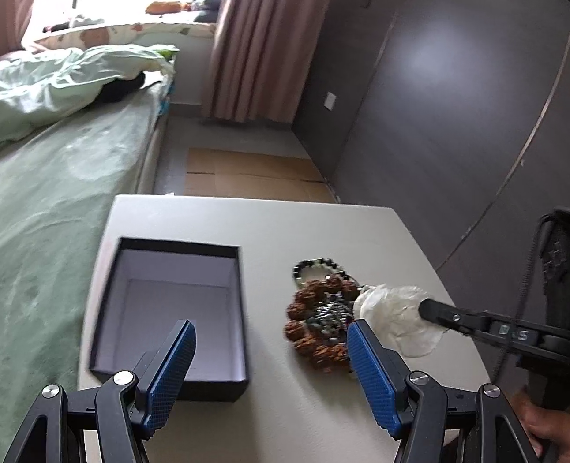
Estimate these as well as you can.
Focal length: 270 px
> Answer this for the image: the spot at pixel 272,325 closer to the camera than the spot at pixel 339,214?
Yes
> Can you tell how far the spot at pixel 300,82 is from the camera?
1.456m
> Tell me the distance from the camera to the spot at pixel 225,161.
1.247m
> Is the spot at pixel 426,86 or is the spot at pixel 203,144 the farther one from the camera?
The spot at pixel 203,144
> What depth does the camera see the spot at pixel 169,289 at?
0.223m
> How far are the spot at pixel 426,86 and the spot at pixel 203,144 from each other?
1.074m
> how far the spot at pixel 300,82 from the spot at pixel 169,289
1.570m
